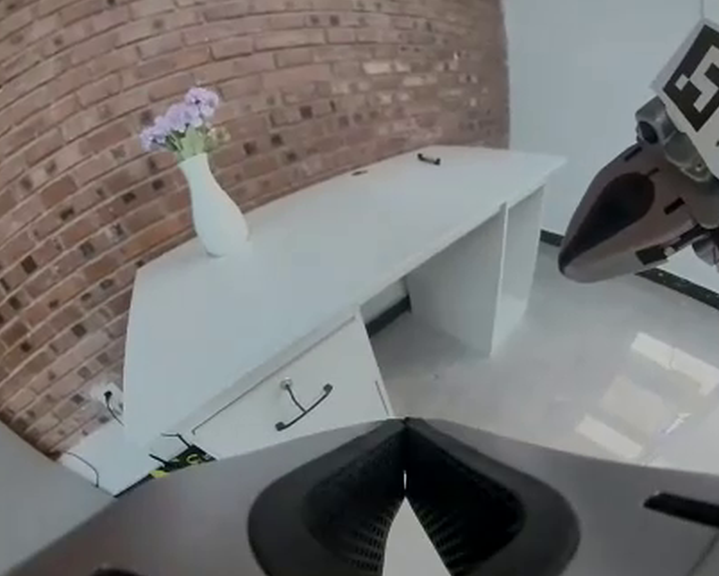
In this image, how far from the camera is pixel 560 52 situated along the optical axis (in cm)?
91.4

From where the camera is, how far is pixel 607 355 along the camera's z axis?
85.6 centimetres

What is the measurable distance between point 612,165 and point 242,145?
2.862ft

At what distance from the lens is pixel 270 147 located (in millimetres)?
788

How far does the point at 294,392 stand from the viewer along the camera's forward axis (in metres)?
0.43

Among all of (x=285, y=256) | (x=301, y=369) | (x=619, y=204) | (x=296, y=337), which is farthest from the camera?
(x=285, y=256)

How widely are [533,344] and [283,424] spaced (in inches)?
42.10

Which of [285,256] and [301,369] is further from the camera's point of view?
[285,256]

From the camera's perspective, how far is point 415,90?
3.151ft

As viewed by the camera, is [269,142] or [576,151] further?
[576,151]

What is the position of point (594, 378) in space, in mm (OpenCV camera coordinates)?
(918, 374, 808)

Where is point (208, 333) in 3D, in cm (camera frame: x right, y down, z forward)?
(-21.5, 6.4, 36.8)

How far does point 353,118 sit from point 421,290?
30.07 inches

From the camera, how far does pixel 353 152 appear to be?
0.94 m

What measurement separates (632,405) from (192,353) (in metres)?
1.32

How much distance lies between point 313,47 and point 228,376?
3.129 ft

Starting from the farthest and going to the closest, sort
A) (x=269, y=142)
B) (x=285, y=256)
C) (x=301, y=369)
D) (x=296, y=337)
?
(x=269, y=142) > (x=285, y=256) > (x=301, y=369) > (x=296, y=337)

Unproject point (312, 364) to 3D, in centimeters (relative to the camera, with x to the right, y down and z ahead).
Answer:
(-7.8, 12.2, 43.3)

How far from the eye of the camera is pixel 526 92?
1189 mm

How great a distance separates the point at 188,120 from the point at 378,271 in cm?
43.8

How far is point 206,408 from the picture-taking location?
0.34 m

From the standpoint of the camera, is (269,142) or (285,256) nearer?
(285,256)

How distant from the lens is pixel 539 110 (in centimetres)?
119.4
